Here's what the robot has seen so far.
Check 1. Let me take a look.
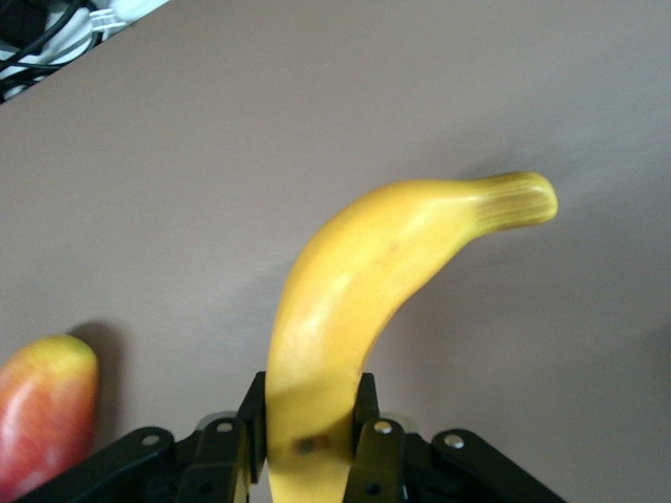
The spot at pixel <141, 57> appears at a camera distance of 273 mm.
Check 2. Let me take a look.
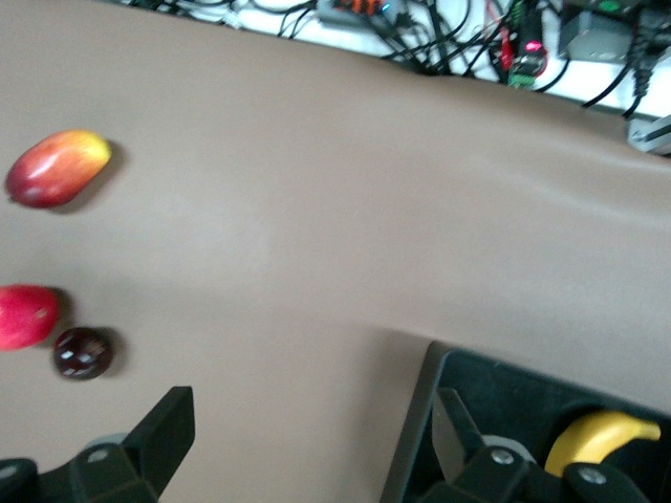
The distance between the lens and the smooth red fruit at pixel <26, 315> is 434 mm.
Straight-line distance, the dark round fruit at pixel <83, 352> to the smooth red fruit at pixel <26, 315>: 72 mm.
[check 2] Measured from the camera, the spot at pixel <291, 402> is 478 mm away.
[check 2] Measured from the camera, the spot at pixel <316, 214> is 484 mm away.
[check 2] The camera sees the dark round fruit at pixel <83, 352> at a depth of 438 mm.
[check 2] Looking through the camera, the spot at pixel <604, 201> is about 475 mm away.
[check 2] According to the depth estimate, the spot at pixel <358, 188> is 484 mm from the camera.
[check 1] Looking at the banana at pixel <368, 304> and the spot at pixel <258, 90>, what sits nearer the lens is the banana at pixel <368, 304>.
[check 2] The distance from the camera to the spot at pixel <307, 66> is 492 mm.
